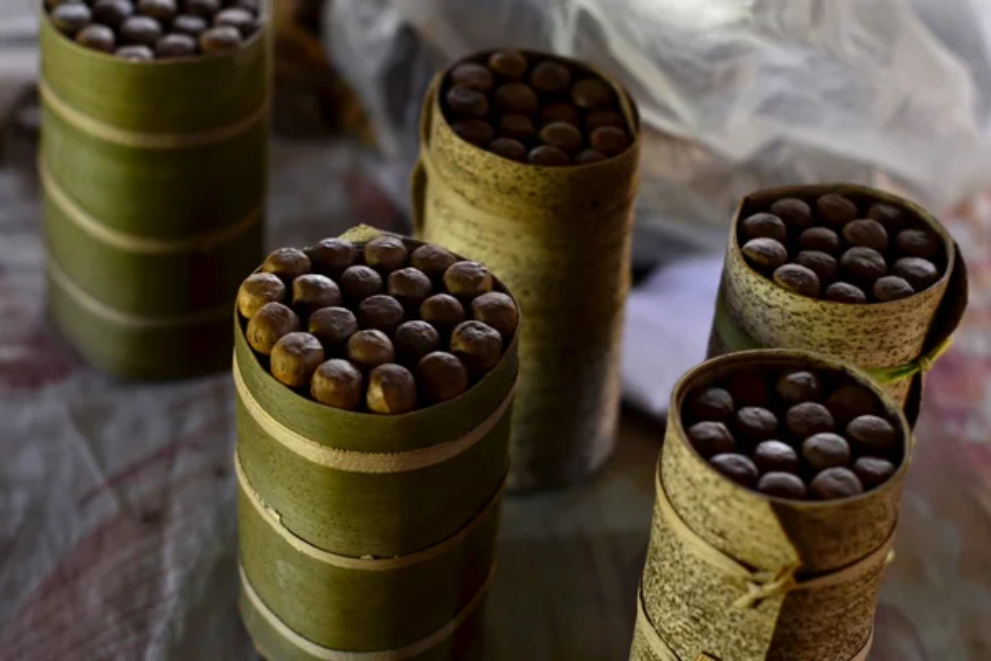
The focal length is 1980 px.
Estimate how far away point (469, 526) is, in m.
0.708
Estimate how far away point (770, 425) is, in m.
0.663
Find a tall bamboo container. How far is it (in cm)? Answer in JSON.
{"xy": [544, 276], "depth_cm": 77.5}
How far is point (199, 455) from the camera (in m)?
0.852
